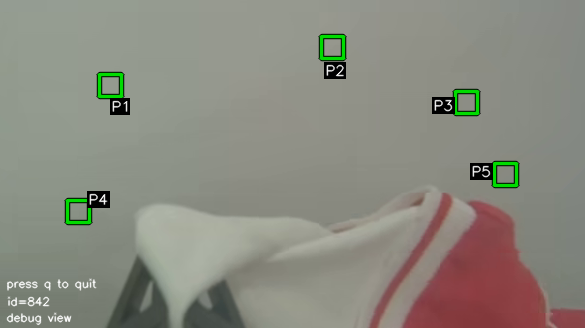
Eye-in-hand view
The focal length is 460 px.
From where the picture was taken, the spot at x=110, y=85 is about 28.9 cm away.
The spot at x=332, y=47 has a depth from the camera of 31.2 cm.
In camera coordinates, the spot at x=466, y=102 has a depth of 35.1 cm.
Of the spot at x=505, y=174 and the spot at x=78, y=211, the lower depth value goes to the spot at x=78, y=211.
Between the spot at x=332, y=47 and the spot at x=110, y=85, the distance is 14.3 cm.
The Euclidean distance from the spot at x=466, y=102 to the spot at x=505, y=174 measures 7.5 cm.
